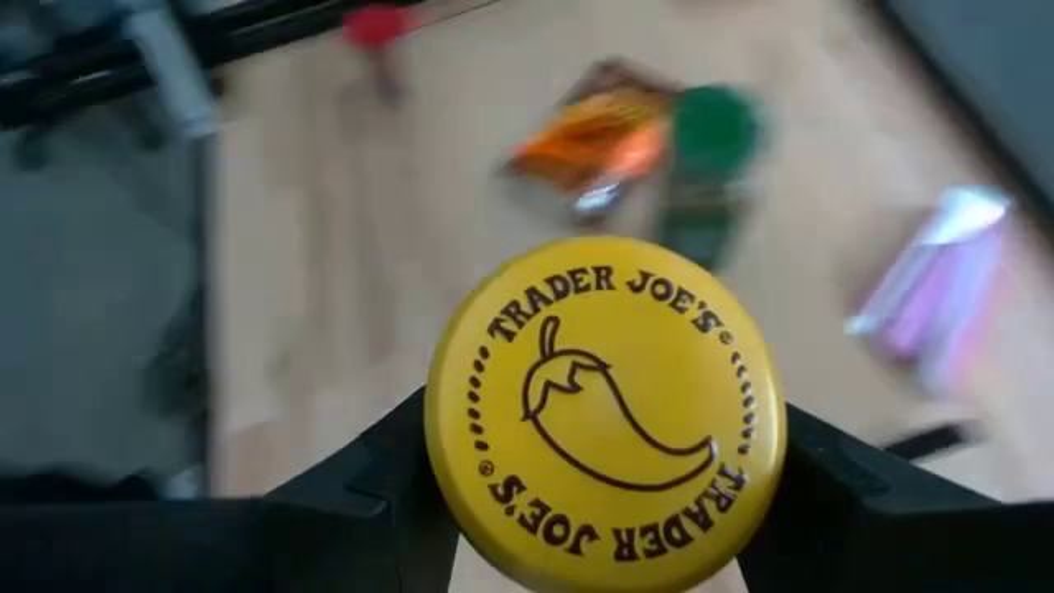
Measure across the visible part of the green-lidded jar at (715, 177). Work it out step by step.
Real size ≈ 3.1 cm
Opposite edges: (668, 171), (743, 181)
Size in the image = √((743 − 668)² + (181 − 171)²) = 76 px
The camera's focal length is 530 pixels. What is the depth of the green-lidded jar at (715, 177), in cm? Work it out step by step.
Distance from the camera = focal length × real size ÷ size in the image = 530 × 3.1 ÷ 76 = 21.6 cm
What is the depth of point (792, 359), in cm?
42.9
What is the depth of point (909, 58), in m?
0.529
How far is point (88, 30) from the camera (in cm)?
64.7
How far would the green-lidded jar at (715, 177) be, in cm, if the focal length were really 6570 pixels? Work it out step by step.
Distance from the camera = focal length × real size ÷ size in the image = 6570 × 3.1 ÷ 76 = 268.0 cm
